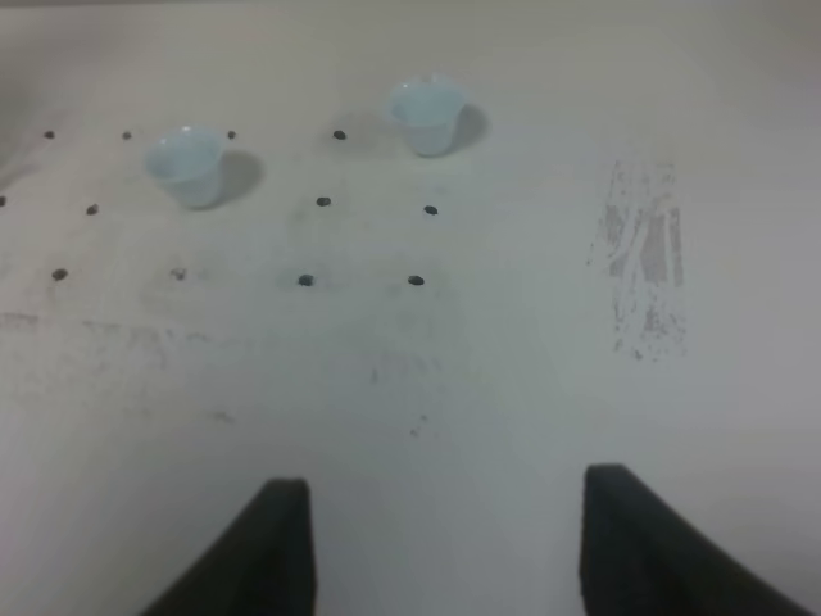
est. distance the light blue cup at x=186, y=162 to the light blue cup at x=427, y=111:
6.8 inches
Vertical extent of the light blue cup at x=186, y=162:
1.8 inches
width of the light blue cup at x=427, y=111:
2.0 inches
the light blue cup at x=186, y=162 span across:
2.0 inches
